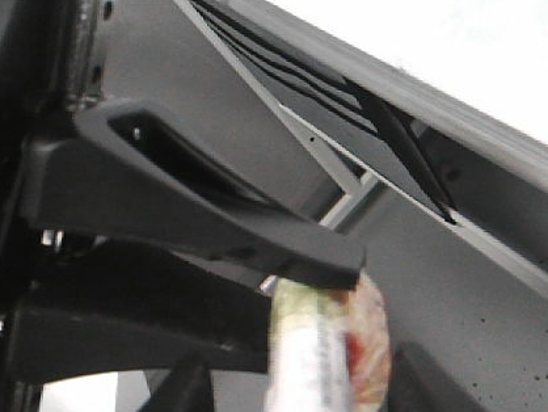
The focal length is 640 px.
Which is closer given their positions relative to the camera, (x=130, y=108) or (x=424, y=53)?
(x=130, y=108)

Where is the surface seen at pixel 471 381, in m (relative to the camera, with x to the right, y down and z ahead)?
(0.345, 0.306, 1.107)

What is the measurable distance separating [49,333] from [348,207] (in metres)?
1.301

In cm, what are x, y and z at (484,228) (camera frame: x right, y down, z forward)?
(23.2, 2.5, 69.8)

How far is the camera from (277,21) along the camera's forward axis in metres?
0.445

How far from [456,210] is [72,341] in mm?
630

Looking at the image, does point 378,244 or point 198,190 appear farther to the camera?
point 378,244

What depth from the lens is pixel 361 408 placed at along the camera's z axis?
0.407ft

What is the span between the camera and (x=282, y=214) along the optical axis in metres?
0.152

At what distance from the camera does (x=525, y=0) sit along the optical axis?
0.866ft

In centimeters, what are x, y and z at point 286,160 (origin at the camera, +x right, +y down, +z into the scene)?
(2.5, -9.2, 130.0)

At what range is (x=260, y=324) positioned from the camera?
147 millimetres

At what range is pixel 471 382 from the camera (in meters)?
1.107

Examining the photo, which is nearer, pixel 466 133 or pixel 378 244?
pixel 466 133

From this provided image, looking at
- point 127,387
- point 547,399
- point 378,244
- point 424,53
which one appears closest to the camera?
point 424,53

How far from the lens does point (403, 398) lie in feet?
0.330

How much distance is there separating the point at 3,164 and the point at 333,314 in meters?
0.075

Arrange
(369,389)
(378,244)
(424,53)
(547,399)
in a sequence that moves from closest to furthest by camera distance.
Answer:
(369,389)
(424,53)
(547,399)
(378,244)

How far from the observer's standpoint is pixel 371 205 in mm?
1423

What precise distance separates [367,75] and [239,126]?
0.842 m

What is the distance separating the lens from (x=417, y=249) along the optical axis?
51.05 inches

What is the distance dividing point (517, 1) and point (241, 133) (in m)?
0.963

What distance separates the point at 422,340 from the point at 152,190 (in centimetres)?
113.4
